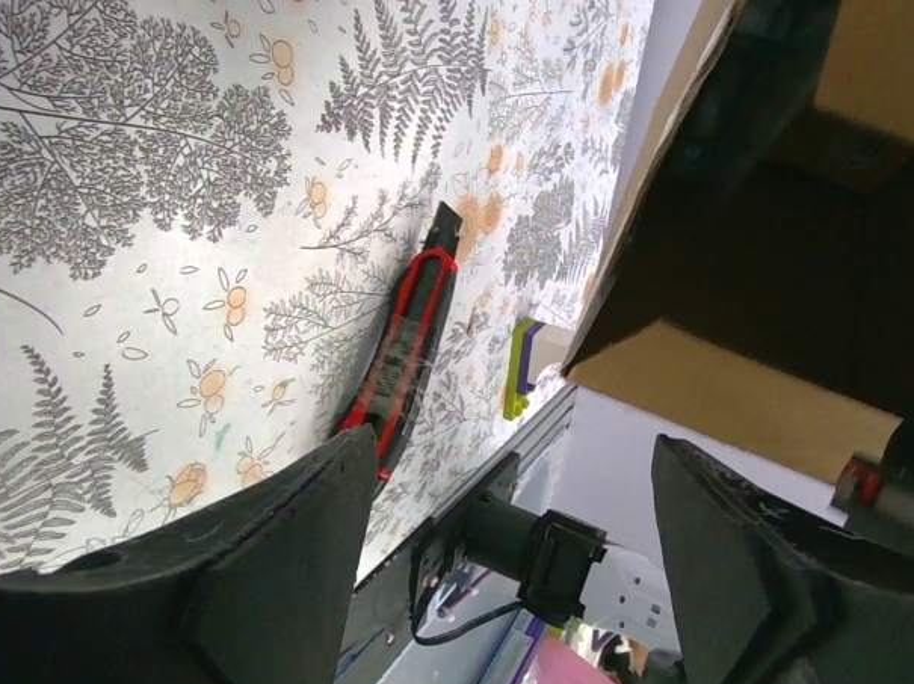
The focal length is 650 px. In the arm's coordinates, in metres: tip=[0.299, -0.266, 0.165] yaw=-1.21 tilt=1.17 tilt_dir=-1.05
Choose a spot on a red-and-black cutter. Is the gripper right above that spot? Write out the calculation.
Red-and-black cutter: pixel (382, 408)
Going straight down, the gripper lands at: (56, 294)
Gap right in the image ≈ 0.107 m
Gap up in the image ≈ -0.136 m
Image right, in the arm's axes = (cos(yaw), sin(yaw)) = (cos(-1.21), sin(-1.21)) = (0.353, -0.936)
Image up, in the arm's axes = (-sin(yaw), cos(yaw)) = (0.936, 0.353)
Move = gap right * image right + gap up * image up = 0.107 * (0.353, -0.936) + (-0.136) * (0.936, 0.353) = (-0.090, -0.148) m
New position = tip + move = (0.299, -0.266) + (-0.090, -0.148) = (0.209, -0.414) m
Length of the move = sqrt((-0.090)^2 + (-0.148)^2) = 0.173 m
Lined up (within 0.02 m)? 0.173 >= 0.02, so no
